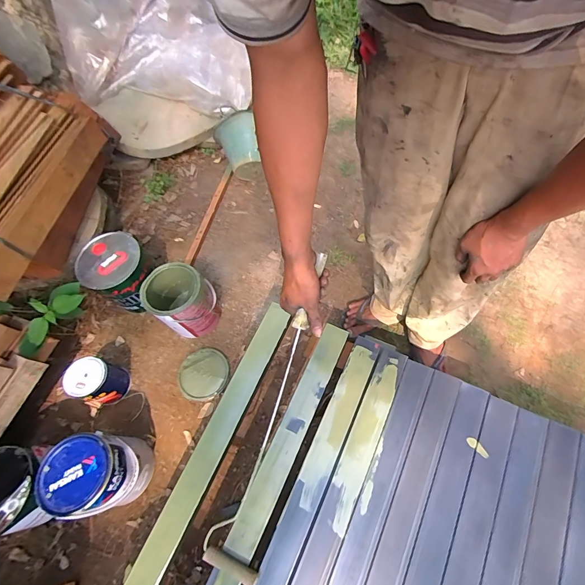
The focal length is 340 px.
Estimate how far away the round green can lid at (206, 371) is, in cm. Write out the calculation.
Edge pixels: (204, 347), (204, 401)
Actual size ≈ 16.4 cm
Apparent size = 401 - 347 = 54 px
Depth = focal length · actual size / apparent size = 340 · 16.4 / 54 = 103.3 cm
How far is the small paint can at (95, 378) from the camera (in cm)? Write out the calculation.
Edge pixels: (64, 370), (126, 395)
Actual size ≈ 18.7 cm
Apparent size = √((126 - 64)² + (395 - 370)²) = 67 px
Depth = focal length · actual size / apparent size = 340 · 18.7 / 67 = 94.9 cm
